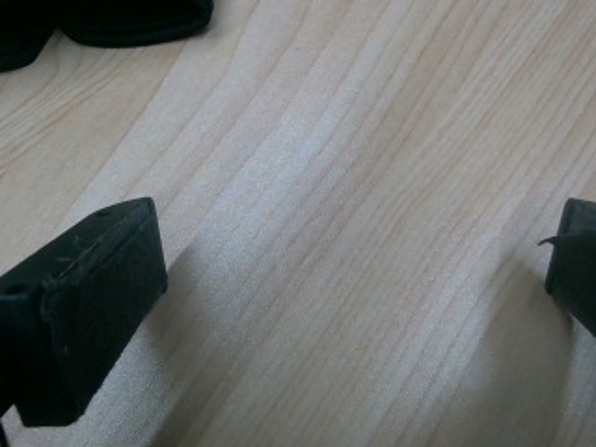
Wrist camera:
measured depth of the spot at (533, 179) = 10.4 cm
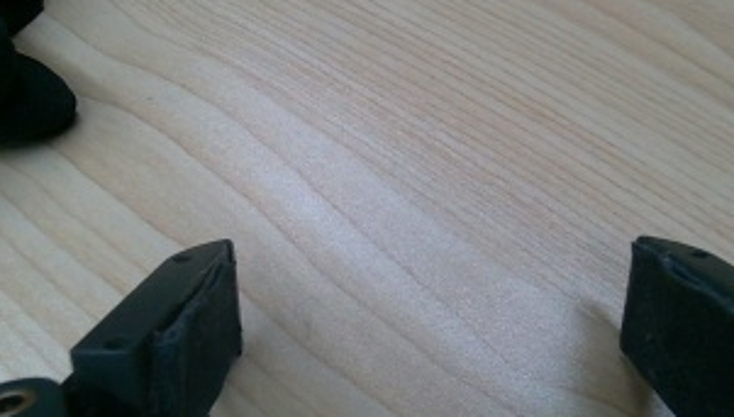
measured depth of the spot at (466, 386) = 9.8 cm
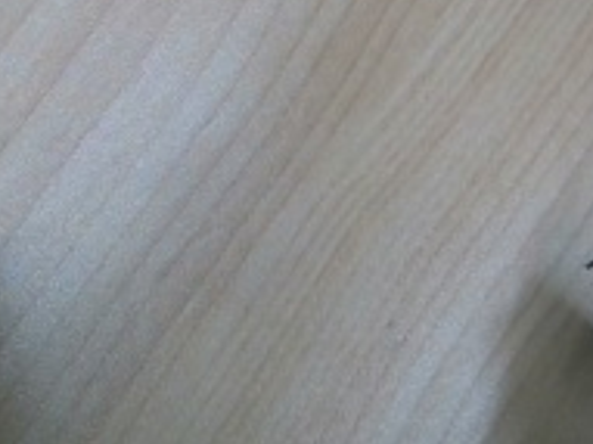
measured depth of the spot at (585, 280) = 10.4 cm
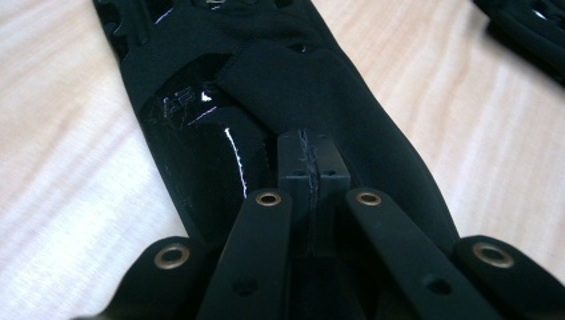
measured depth of the spot at (255, 200) = 7.5 cm
